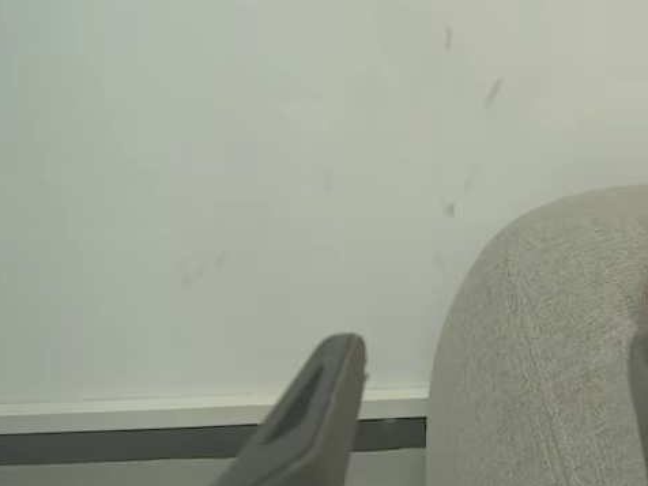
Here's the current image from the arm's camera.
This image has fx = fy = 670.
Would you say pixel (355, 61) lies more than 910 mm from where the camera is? No.
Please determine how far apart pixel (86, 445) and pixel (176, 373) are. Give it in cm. roughly 12 cm
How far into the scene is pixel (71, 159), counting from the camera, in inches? Its depth is about 21 in.
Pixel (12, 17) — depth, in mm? Depth: 498 mm.
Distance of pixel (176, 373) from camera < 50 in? Yes.
